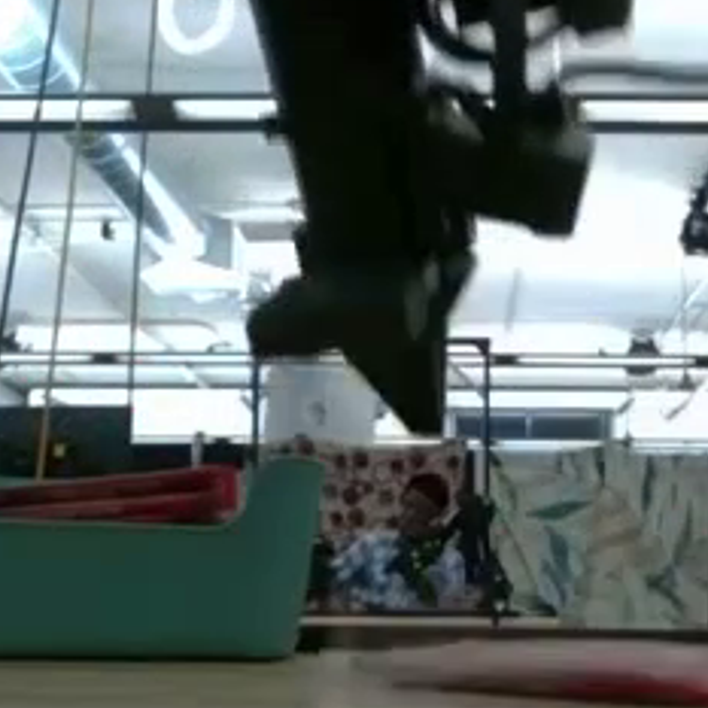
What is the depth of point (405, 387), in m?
0.411
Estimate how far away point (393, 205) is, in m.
0.360
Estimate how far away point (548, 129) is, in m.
0.372
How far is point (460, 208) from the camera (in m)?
0.358
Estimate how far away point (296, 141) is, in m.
0.359
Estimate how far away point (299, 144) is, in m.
0.358
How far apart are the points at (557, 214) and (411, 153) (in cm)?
5.6
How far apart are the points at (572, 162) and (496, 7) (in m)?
0.058
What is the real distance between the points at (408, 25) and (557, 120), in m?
0.071
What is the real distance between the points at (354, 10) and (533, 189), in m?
0.084
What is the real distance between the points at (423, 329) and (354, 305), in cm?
2.3
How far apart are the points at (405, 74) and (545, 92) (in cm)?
7.0
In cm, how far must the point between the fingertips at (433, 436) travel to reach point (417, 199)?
11.4
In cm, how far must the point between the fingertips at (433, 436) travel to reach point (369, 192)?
11.6
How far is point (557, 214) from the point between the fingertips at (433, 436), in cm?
11.9
